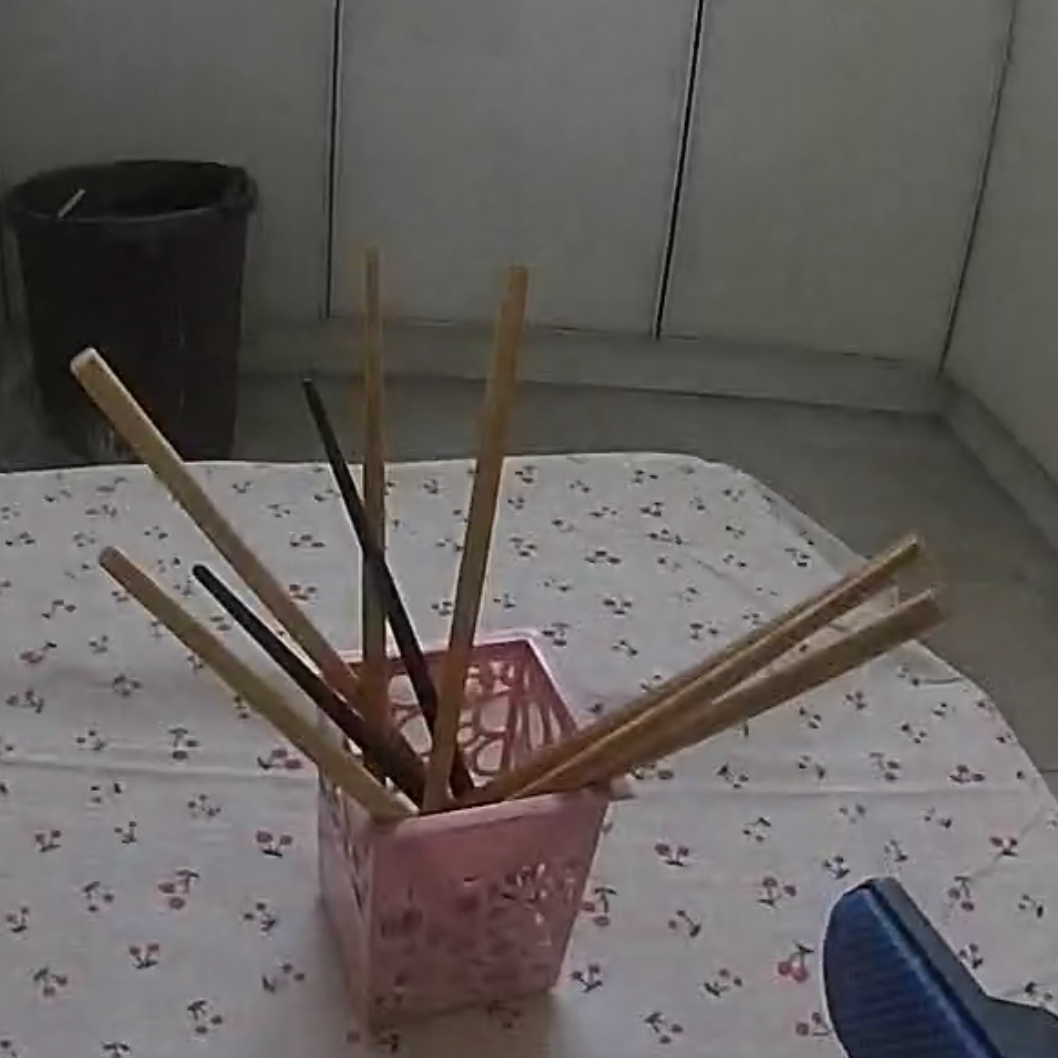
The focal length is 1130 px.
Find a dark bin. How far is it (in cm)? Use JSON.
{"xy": [128, 246], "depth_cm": 98.7}
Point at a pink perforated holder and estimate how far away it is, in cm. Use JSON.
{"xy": [463, 904], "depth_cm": 31.8}
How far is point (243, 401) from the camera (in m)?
1.329
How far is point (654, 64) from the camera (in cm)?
114.9
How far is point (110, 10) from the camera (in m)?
1.111
